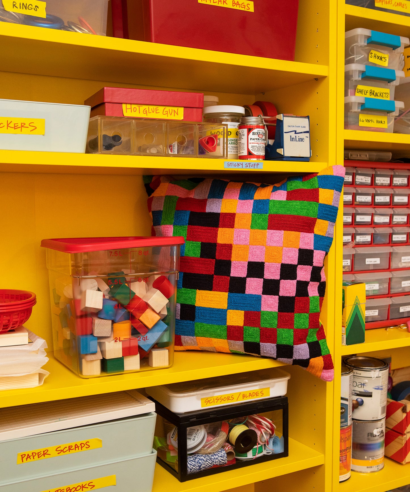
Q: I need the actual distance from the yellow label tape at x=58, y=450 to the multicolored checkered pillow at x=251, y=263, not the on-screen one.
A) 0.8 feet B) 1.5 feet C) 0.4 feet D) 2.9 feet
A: B
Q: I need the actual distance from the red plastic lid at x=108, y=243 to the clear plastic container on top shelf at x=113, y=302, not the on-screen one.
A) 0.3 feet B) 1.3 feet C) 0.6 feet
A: A
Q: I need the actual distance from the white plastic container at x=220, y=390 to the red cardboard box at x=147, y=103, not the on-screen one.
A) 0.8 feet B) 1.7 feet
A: B
